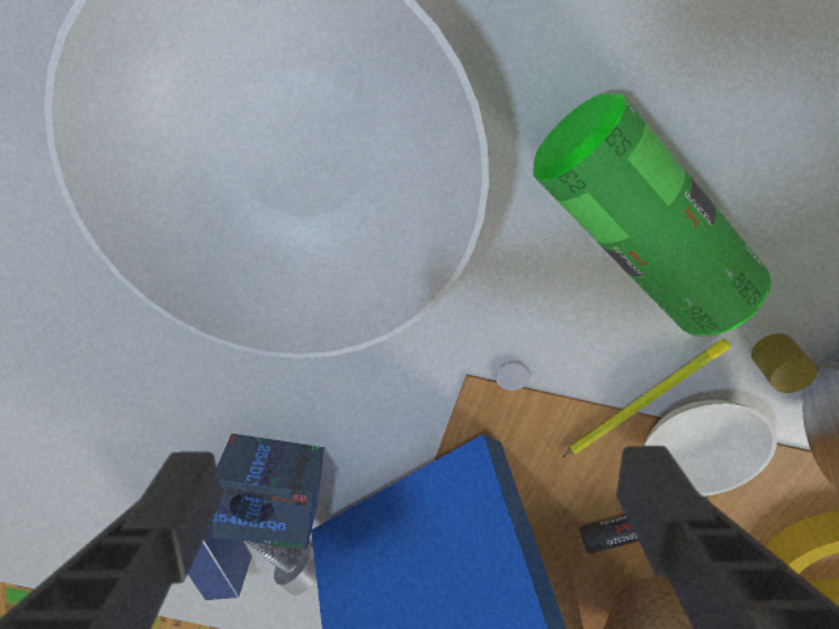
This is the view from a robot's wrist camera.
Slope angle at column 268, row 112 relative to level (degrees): 0
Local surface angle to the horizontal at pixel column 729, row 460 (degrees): 47
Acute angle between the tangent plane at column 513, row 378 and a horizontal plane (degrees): 0
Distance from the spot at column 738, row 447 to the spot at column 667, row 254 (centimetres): 20
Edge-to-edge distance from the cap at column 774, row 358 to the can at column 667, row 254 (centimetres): 6
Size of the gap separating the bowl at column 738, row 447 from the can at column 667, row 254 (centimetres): 6
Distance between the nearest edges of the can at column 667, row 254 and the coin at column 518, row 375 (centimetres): 9
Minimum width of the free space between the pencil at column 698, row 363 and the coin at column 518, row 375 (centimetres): 6
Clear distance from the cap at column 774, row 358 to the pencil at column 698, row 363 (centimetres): 2
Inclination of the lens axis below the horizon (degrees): 57
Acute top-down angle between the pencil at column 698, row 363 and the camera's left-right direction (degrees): 50
